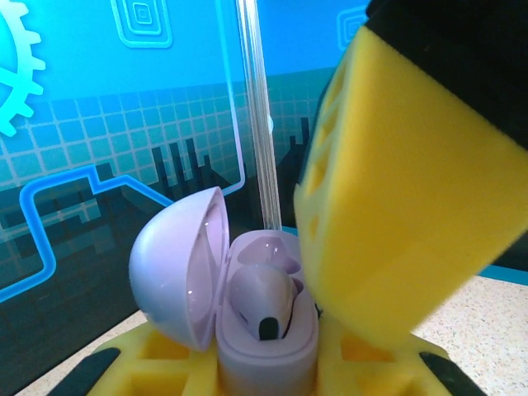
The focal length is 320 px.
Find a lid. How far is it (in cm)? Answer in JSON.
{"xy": [178, 255], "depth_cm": 5.7}
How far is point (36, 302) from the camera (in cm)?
48.8
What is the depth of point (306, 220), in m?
0.061
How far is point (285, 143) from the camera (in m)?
0.840
